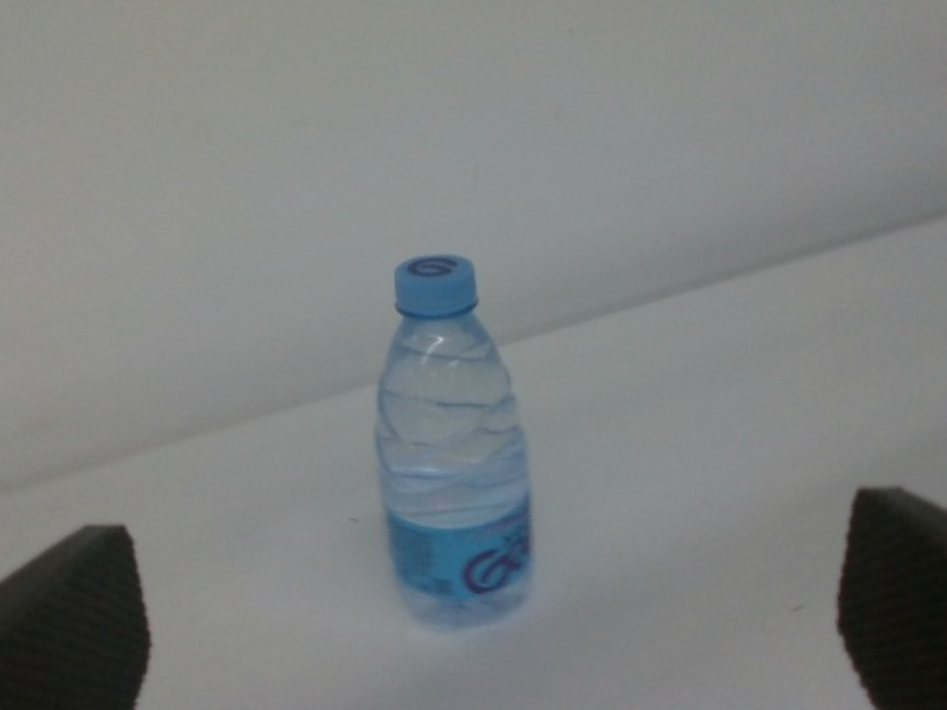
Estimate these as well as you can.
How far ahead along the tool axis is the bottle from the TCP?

21.4 cm.

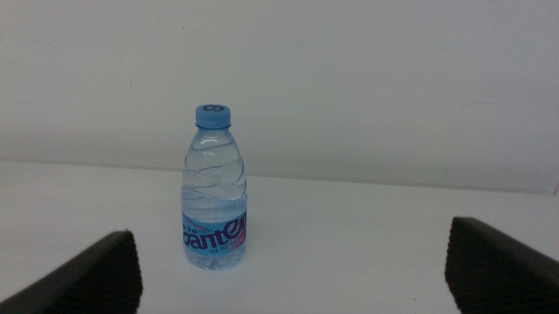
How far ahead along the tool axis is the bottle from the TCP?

23.1 cm.

